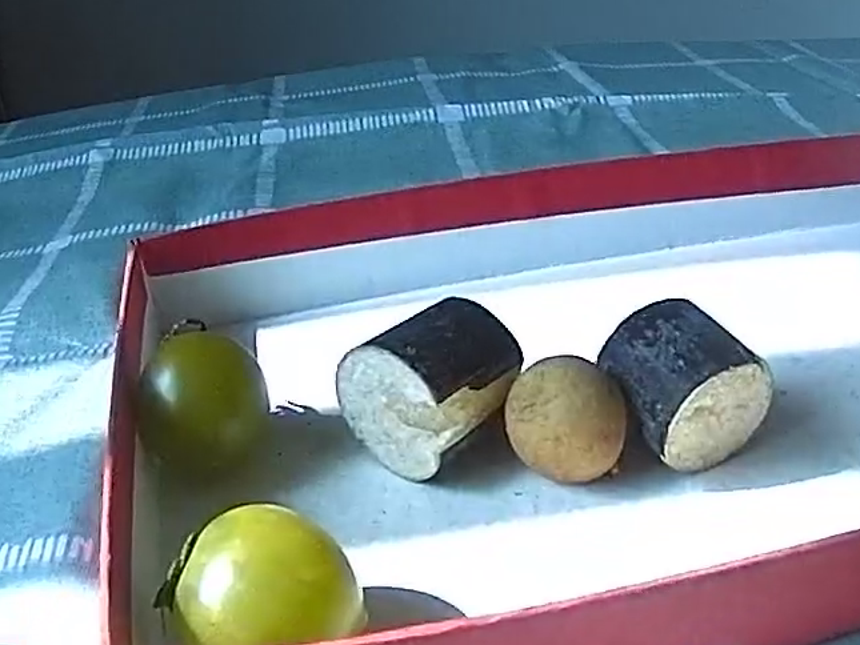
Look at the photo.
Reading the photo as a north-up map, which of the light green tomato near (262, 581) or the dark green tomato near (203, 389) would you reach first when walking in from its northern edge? the dark green tomato
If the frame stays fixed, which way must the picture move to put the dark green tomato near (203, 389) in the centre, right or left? right
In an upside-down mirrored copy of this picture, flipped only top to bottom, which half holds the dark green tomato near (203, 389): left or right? left
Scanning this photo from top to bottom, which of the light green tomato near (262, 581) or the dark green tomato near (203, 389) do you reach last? the light green tomato
